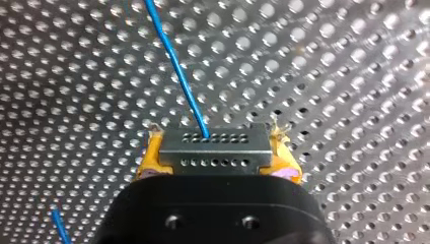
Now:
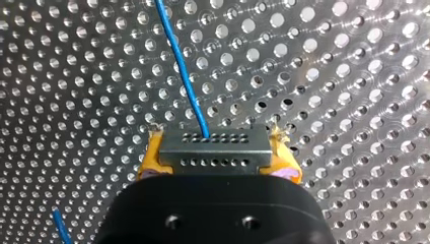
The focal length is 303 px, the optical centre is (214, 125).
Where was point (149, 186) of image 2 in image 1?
on the gripper
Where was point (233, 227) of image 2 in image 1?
on the gripper
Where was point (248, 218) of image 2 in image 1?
on the gripper
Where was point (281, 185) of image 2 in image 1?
on the gripper
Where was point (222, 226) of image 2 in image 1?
on the gripper
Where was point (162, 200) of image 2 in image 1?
on the gripper
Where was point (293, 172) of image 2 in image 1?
on the gripper
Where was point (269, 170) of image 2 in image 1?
on the gripper
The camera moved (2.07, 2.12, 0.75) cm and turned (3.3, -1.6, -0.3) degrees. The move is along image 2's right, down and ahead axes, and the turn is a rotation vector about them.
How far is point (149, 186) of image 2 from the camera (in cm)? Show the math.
In image 1: it moves with the camera, so can't triangulate
Estimated depth ≈ 8.4 cm
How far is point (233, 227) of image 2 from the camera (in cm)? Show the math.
In image 1: it moves with the camera, so can't triangulate
Estimated depth ≈ 7.1 cm
